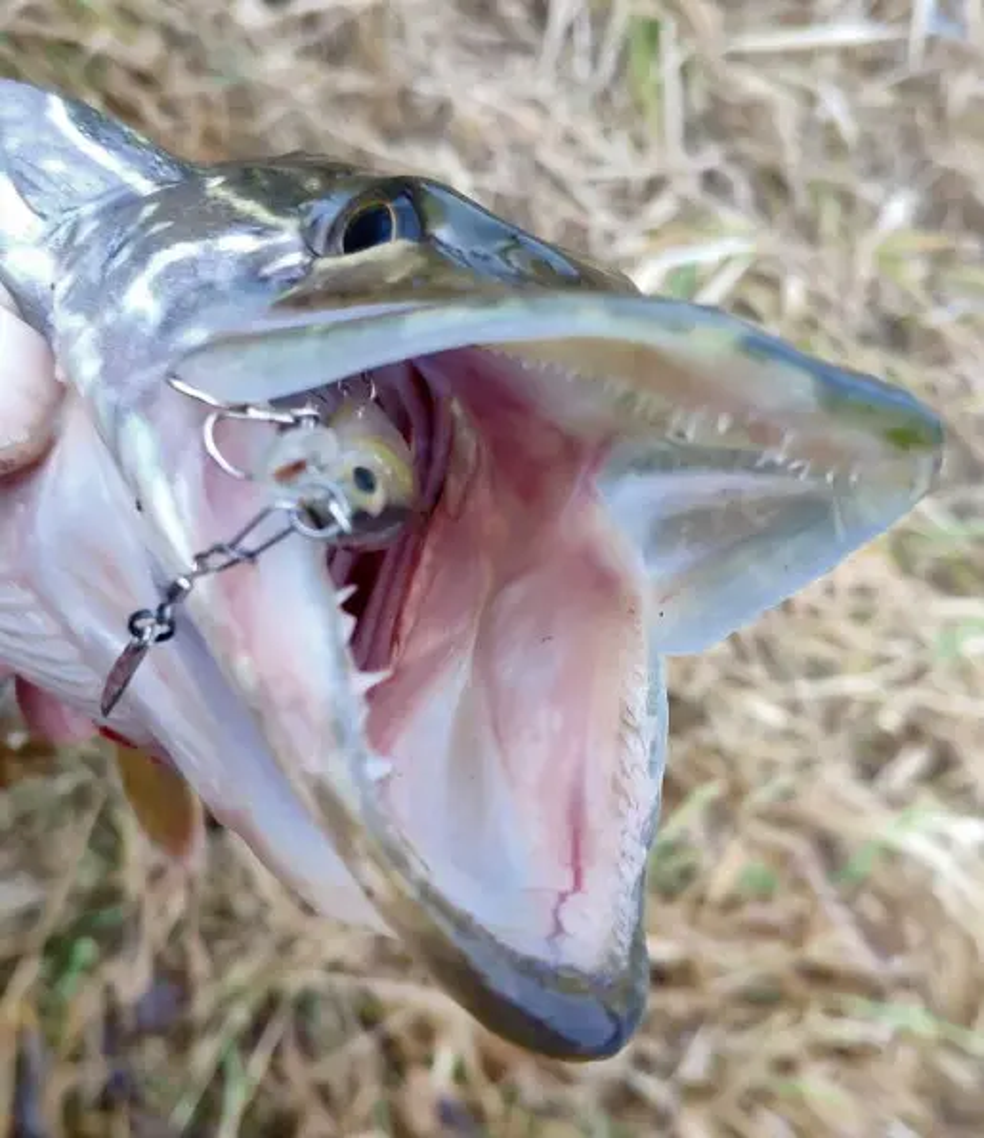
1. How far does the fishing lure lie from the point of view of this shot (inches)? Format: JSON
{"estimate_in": 11.7}
